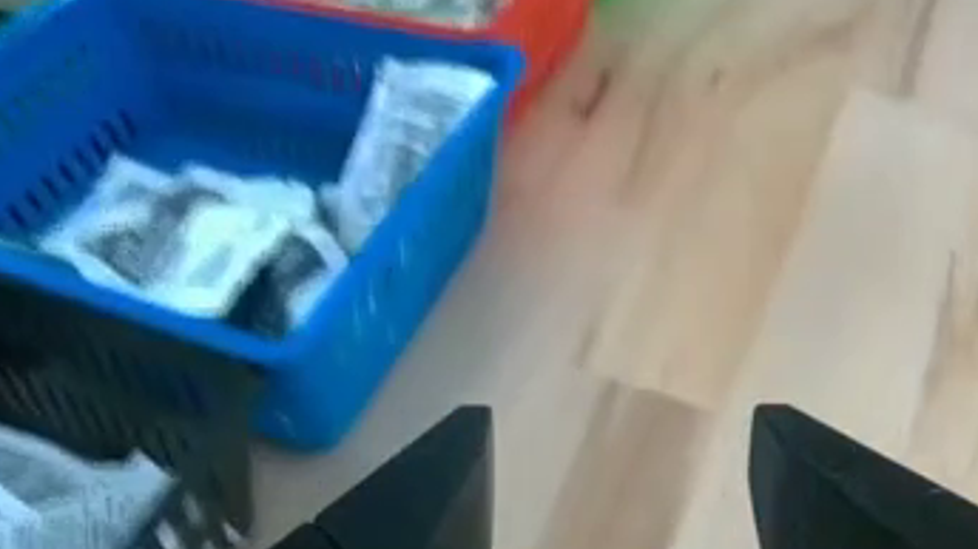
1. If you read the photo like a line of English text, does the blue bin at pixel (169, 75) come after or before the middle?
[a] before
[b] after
[a]
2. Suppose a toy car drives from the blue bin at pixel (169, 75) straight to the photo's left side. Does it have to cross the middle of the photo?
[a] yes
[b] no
[b]
